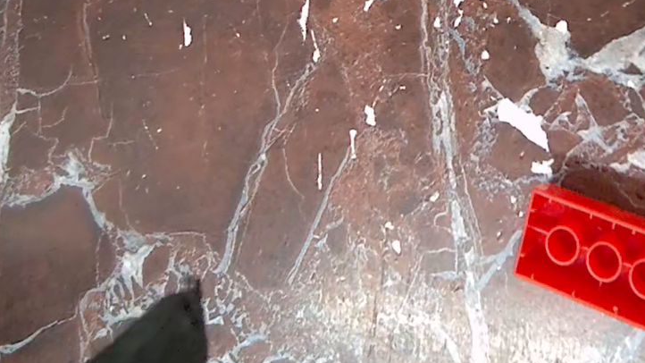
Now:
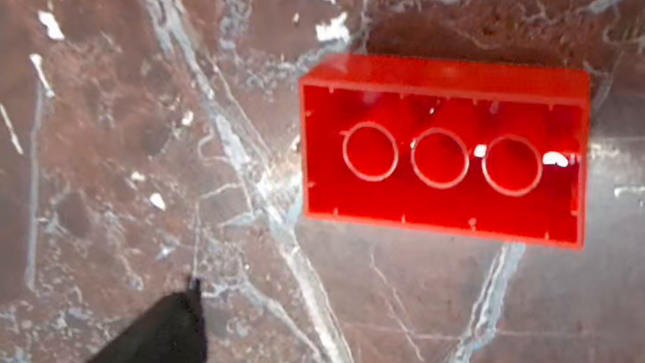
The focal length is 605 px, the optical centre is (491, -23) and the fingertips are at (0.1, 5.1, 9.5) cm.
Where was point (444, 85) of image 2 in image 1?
[616, 217]
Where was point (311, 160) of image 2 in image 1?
[525, 240]
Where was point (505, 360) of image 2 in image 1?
out of view
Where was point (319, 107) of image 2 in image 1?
[539, 208]
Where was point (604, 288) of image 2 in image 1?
out of view
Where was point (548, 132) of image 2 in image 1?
out of view
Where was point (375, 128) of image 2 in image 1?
[568, 231]
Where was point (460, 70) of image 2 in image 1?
[623, 213]
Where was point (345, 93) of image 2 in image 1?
[556, 204]
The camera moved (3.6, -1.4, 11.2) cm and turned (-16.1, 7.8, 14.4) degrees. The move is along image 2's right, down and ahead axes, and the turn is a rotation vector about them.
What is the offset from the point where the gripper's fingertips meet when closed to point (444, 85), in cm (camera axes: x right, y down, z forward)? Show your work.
In image 1: (616, 217)
Lens distortion: small
With the camera's turn undone = (616, 217) rotated by (16.1, -7.8, -14.4) degrees = (558, 9)
Parallax in x = 558 - 444 = 114 px
Pixels from centre = 558 - 491 = 67 px
Depth = (focal length * move right - pixels from centre * move ahead) / parallax = (605 * 3.6 - 67 * 11.2) / 114 = (2178 - 750.4) / 114 = 1427.6 / 114 = 12.5 cm
Right of the camera = (x - centre x) * depth / focal length = (444 - 491) * 12.5 / 605 = -1.0 cm
Down from the camera = (y - centre y) * depth / focal length = (85 - (-23)) * 12.5 / 605 = 2.2 cm
From the fingertips = (right, down, depth) - fingertips = (-1.0, 2.2, 12.5) - (0.1, 5.1, 9.5) = (-1.1, -2.9, 3.0) cm
Between the fingers? no
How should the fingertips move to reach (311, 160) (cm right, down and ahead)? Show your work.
In image 1: (525, 240)
Lens distortion: small
With the camera's turn undone = (525, 240) rotated by (16.1, -7.8, -14.4) degrees = (482, 51)
Parallax in x = 482 - 311 = 171 px
Pixels from centre = 482 - 491 = -9 px
Depth = (focal length * move right - pixels from centre * move ahead) / parallax = (605 * 3.6 - (-9) * 11.2) / 171 = (2178 - (-100.8)) / 171 = 2278.8 / 171 = 13.3 cm
Right of the camera ~ -4.0 cm
Down from the camera ~ 3.8 cm
From the fingertips = (right, down, depth) - fingertips = (-4.0, 3.8, 13.3) - (0.1, 5.1, 9.5) = (-4.1, -1.3, 3.8) cm
Between the fingers? no
